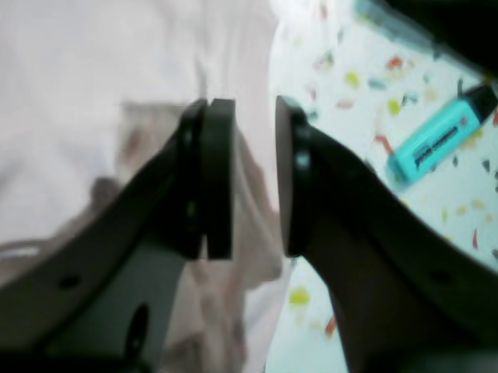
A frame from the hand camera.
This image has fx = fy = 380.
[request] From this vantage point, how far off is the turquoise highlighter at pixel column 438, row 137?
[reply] ~266 millimeters.
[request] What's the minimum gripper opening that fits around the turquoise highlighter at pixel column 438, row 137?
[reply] ~28 millimeters.
